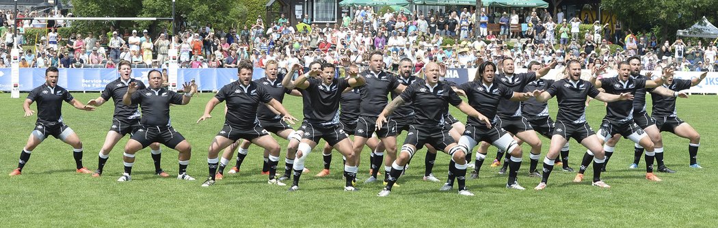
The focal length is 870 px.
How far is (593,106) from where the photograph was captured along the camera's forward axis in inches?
1339

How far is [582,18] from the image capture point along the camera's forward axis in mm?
64062

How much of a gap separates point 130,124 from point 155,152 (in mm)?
730

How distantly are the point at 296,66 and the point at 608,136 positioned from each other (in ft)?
20.4

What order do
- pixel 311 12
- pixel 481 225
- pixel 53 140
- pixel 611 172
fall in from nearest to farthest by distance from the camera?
pixel 481 225 → pixel 611 172 → pixel 53 140 → pixel 311 12

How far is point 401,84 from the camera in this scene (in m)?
15.0

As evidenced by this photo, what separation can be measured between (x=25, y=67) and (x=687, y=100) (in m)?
28.8

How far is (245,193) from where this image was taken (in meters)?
13.9

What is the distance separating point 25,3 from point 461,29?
4295 cm

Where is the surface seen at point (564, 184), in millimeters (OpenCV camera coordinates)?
(3506, 1208, 14812)

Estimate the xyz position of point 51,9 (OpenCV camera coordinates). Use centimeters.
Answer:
(-2465, -836, 6962)

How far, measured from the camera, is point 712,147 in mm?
20688

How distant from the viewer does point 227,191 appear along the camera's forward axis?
14.0 meters

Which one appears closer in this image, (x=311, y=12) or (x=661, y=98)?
(x=661, y=98)

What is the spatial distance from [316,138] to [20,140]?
10728 mm

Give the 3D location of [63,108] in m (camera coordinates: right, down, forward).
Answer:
(-10.77, -0.21, 31.61)

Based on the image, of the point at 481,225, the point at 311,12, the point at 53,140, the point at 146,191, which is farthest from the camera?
the point at 311,12

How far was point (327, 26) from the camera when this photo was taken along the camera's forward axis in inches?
1922

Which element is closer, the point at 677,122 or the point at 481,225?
the point at 481,225

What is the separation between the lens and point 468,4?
57906 mm

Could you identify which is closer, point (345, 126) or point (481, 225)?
point (481, 225)

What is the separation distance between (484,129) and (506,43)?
3880cm

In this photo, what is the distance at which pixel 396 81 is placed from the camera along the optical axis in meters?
15.0
